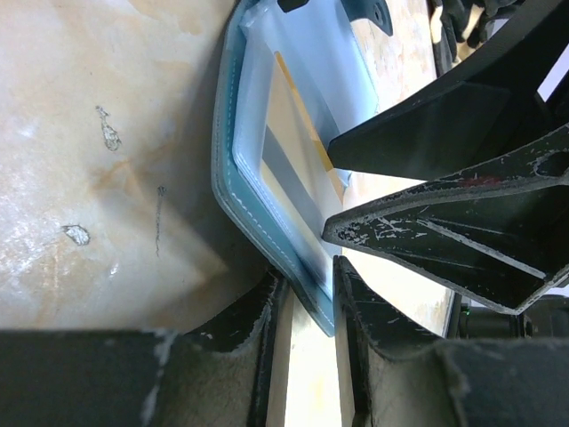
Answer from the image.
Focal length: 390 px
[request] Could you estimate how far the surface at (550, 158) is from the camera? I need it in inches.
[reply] It's 4.1 inches away.
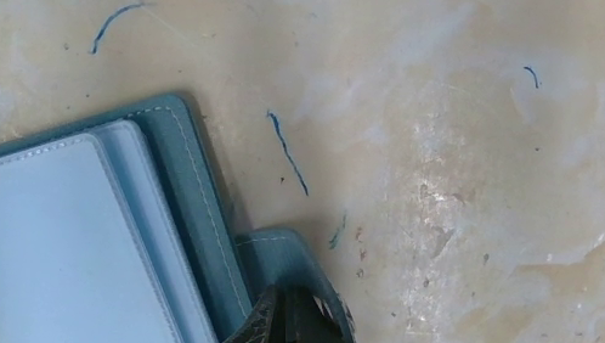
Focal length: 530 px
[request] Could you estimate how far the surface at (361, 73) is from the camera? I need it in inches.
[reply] It's 5.5 inches away.
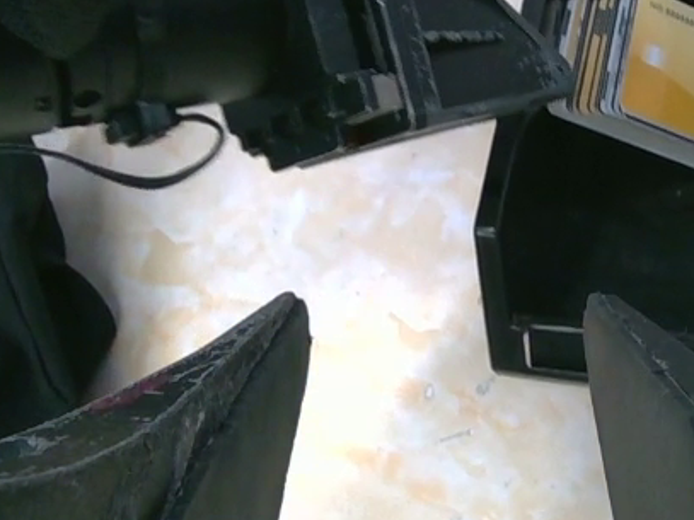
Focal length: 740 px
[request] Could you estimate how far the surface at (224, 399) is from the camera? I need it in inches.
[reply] It's 4.0 inches away.
